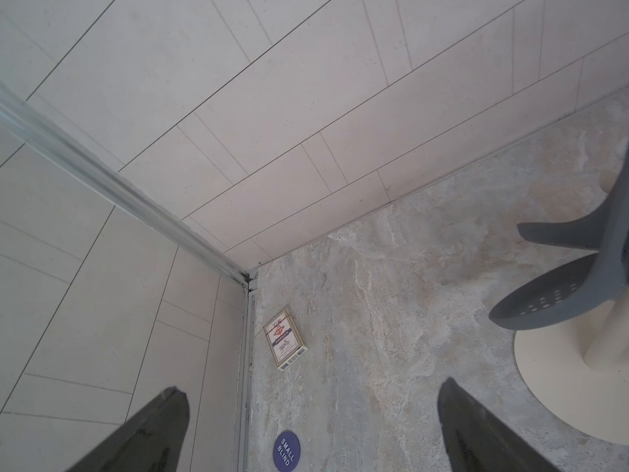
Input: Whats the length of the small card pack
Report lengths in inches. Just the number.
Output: 3.3
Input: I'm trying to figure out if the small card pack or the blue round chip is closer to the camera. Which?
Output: blue round chip
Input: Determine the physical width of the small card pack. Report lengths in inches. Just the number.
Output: 2.3
